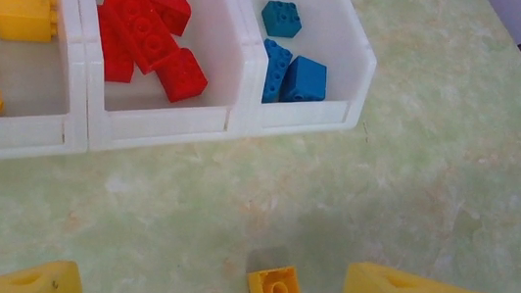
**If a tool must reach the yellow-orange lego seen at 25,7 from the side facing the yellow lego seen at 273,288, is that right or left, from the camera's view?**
right

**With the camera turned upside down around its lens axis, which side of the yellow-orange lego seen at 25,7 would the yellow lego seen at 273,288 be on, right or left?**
left

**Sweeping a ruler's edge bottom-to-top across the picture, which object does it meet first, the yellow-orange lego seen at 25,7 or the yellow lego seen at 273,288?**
the yellow lego

